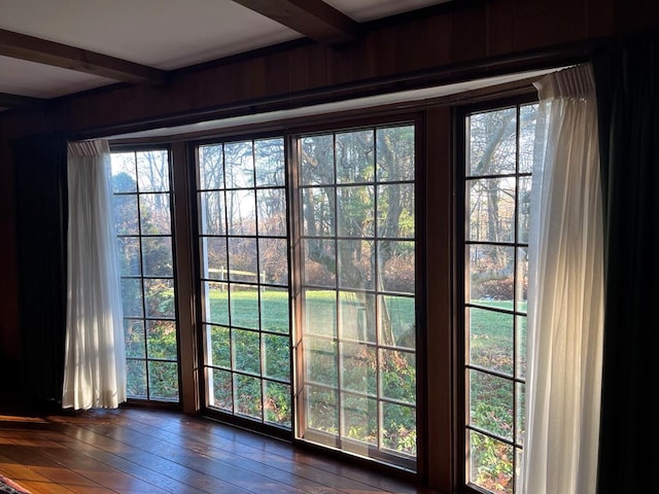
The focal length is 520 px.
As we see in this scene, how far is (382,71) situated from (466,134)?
0.54 m

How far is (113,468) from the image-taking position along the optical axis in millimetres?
3109

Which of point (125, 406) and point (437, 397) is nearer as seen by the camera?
point (437, 397)

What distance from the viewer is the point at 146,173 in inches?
153

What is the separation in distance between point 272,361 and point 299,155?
1398 millimetres

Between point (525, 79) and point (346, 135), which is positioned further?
point (346, 135)

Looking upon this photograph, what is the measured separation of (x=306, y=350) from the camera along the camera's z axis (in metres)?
3.35

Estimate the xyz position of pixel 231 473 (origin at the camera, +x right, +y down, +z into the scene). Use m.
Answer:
(-0.57, 1.33, 3.03)

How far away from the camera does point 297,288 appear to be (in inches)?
131

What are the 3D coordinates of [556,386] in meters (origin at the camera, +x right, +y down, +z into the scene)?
(0.90, 0.55, 2.04)

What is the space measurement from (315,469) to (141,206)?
2.28 meters

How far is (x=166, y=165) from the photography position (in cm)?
383

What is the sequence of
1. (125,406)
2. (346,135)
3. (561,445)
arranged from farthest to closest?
(125,406)
(346,135)
(561,445)

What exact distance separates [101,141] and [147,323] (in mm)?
1409

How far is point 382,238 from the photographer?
115 inches

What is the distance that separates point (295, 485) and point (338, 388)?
61 centimetres

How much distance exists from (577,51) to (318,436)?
2.58m

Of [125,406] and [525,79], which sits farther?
[125,406]

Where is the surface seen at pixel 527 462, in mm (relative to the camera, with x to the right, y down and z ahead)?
(832, 906, 2178)

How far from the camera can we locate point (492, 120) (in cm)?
251

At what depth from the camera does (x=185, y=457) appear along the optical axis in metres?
3.24

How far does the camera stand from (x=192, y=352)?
388cm

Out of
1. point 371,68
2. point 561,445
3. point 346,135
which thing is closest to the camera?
point 561,445
